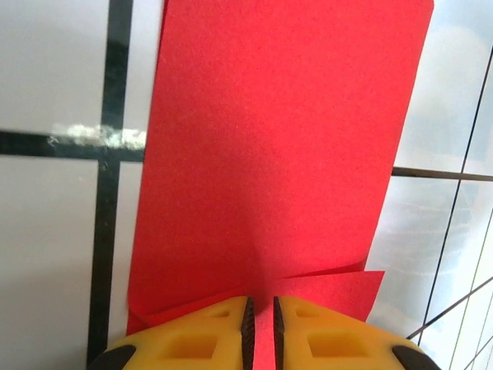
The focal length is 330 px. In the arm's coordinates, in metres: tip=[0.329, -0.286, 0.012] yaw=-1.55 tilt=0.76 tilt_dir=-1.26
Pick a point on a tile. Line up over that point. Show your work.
Tile: at (44, 196)
Going straight down, the gripper lands at: (253, 303)
Offset right in the image ≈ -0.047 m
Offset up in the image ≈ 0.042 m
Image right, in the arm's axes = (cos(yaw), sin(yaw)) = (cos(-1.55), sin(-1.55)) = (0.021, -1.000)
Image up, in the arm's axes = (-sin(yaw), cos(yaw)) = (1.000, 0.021)
Move = offset right × image right + offset up × image up = -0.047 × (0.021, -1.000) + 0.042 × (1.000, 0.021) = (0.041, 0.048) m
New position = tip + move = (0.329, -0.286) + (0.041, 0.048) = (0.370, -0.238) m
Distance to move = √(0.041² + 0.048²) = 0.063 m
Already lined up (within 0.02 m)? 0.063 ≥ 0.02, so no
